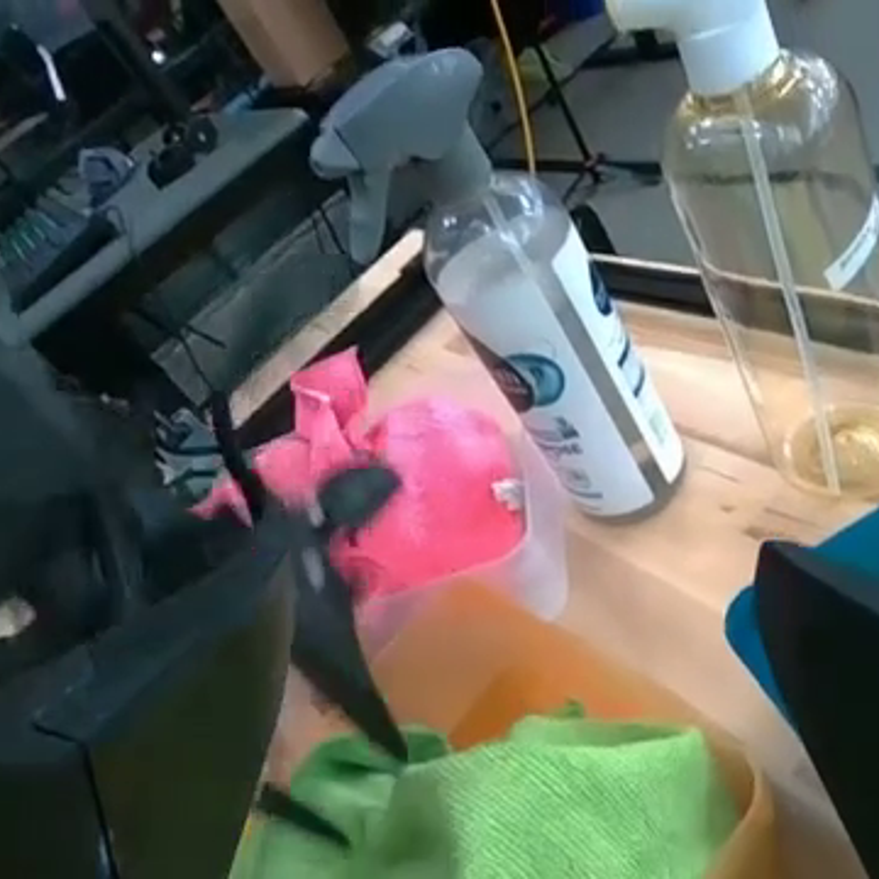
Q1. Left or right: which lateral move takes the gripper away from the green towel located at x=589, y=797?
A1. left

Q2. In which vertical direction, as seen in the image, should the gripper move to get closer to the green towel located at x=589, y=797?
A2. down

